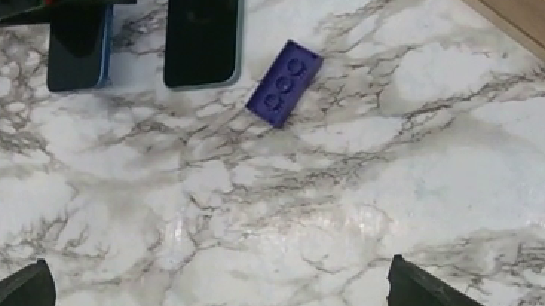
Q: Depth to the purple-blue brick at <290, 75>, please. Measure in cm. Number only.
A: 45.1
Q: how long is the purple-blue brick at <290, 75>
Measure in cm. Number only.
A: 6.2
